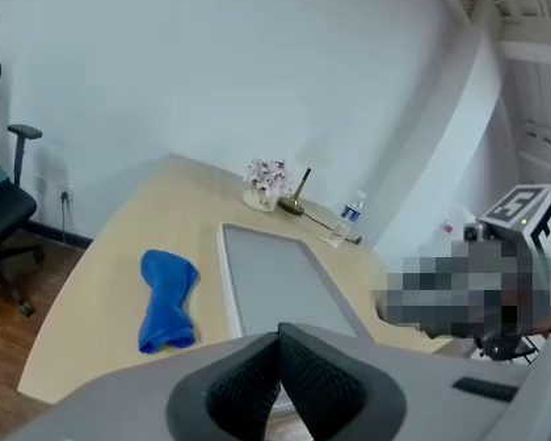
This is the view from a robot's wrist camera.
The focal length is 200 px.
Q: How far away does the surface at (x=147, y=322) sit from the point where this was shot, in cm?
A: The surface at (x=147, y=322) sits about 18.1cm away.
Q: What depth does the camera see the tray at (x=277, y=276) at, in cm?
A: That's 40.0cm.
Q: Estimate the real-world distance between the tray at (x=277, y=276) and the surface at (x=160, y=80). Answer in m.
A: Best guess: 0.995m.
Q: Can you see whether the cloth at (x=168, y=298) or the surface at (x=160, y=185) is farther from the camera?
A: Farther: the surface at (x=160, y=185)
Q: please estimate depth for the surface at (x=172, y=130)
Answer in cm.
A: 85.5cm from the camera.
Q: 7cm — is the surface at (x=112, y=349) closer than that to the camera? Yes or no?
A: No.
